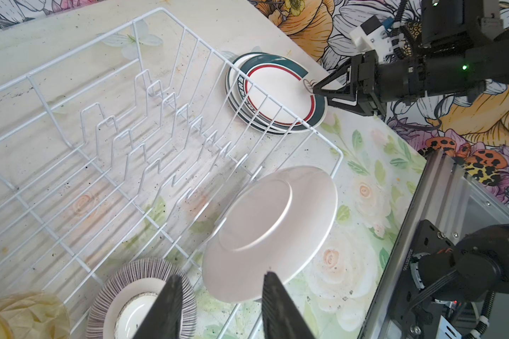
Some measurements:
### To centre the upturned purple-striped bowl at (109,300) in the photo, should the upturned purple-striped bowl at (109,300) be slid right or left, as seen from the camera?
Right

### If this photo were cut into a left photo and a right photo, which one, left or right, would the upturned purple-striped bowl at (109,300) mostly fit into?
Left

